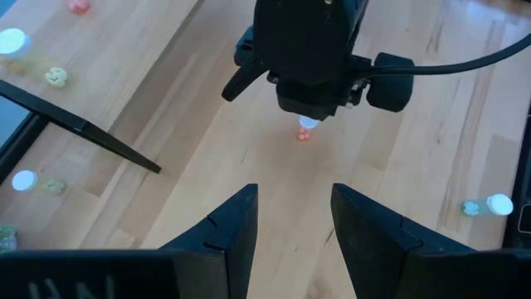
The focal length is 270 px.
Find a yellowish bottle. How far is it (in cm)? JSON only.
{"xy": [21, 51], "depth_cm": 23.7}
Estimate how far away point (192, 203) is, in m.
0.400
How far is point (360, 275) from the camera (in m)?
0.074
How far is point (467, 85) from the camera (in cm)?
46.5
